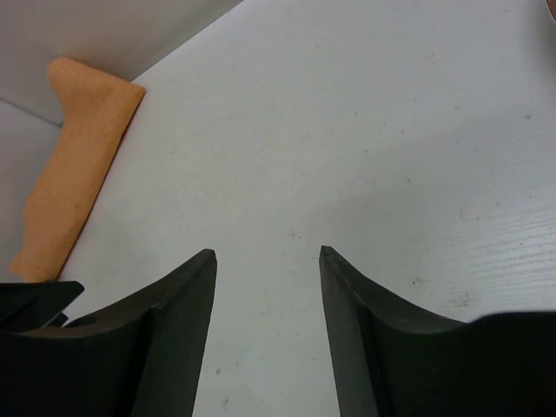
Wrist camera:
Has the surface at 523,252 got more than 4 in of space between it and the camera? Yep
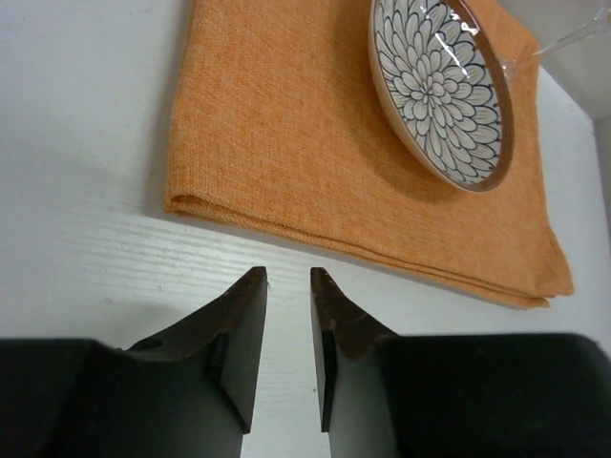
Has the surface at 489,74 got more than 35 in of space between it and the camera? Nope
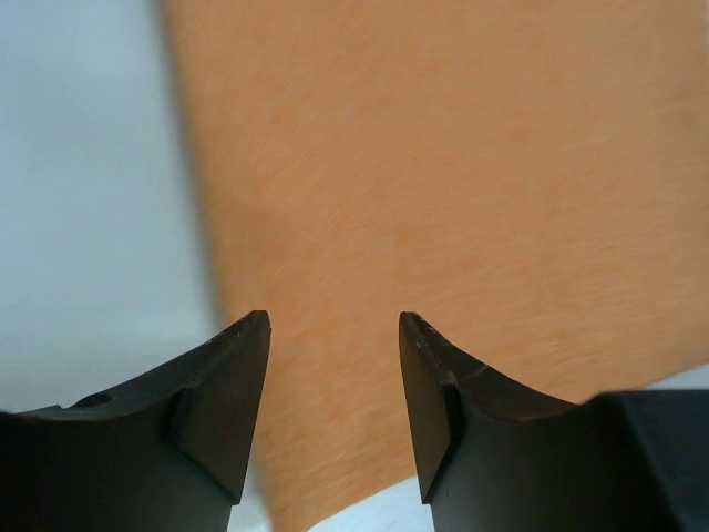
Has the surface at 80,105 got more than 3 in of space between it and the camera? Yep
